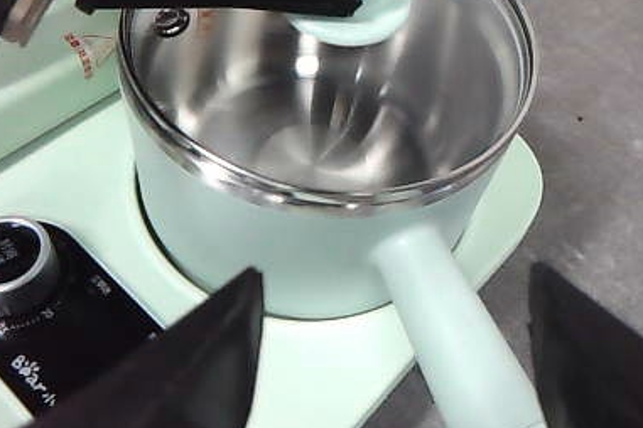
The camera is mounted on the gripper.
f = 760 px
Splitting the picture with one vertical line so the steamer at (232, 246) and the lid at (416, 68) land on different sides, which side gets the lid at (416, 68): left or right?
right
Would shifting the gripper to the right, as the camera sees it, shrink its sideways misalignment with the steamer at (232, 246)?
no
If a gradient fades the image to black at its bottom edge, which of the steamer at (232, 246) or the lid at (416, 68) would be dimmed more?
the steamer
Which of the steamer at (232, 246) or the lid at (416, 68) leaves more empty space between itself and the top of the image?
the steamer
